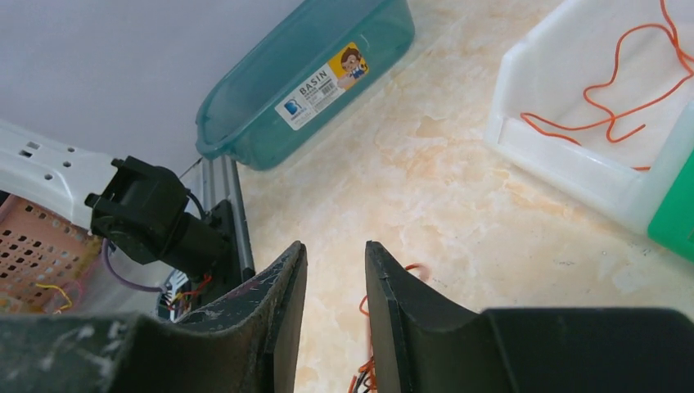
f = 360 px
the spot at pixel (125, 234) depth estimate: 0.339 meters.
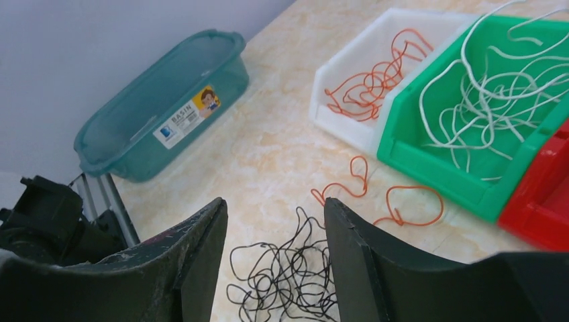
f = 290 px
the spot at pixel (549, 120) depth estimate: 0.204 meters.
